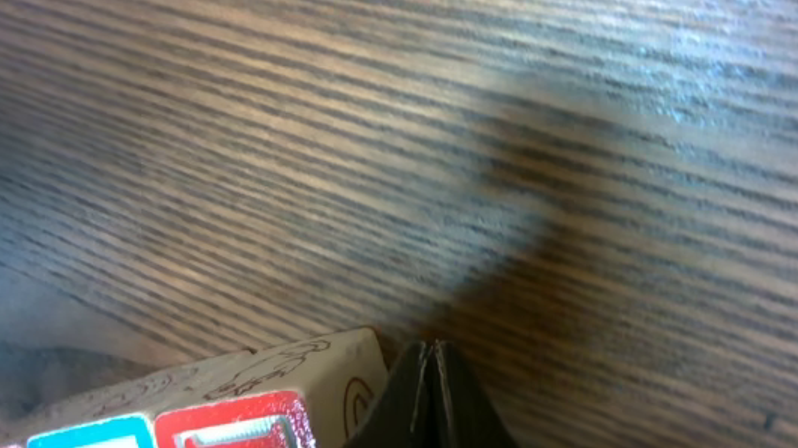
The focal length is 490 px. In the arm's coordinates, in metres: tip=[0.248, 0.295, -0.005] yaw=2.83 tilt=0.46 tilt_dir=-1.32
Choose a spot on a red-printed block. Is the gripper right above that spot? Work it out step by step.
Red-printed block: at (251, 430)
Spot straight below the gripper: (428, 362)
Gap right in the image ≈ -0.020 m
Gap up in the image ≈ 0.000 m
Image right, in the arm's axes = (cos(yaw), sin(yaw)) = (cos(2.83), sin(2.83)) = (-0.952, 0.307)
Image up, in the arm's axes = (-sin(yaw), cos(yaw)) = (-0.307, -0.952)
Move = gap right × image right + gap up × image up = -0.020 × (-0.952, 0.307) + 0.000 × (-0.307, -0.952) = (0.019, -0.006) m
Target = tip + move = (0.248, 0.295) + (0.019, -0.006) = (0.267, 0.289) m
Length of the move = √(0.019² + (-0.006)²) = 0.01992 m
Lined up (within 0.02 m)? 0.01992 < 0.02, so yes
